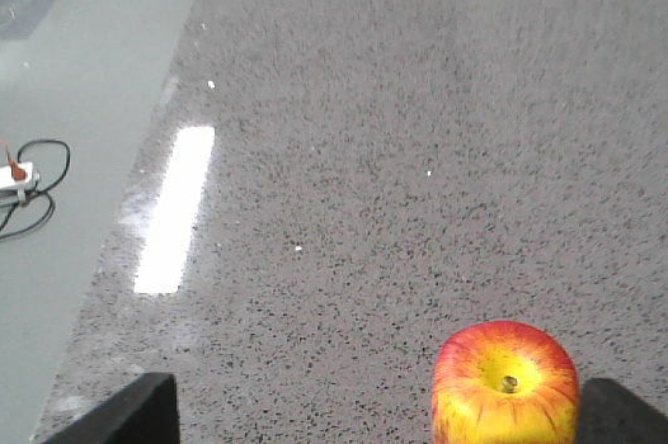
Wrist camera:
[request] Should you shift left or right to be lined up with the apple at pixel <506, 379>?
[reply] right
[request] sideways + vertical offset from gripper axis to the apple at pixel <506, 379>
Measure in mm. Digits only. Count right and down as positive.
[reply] 54, 69
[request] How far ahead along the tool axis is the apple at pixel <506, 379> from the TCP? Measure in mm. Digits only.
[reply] 127
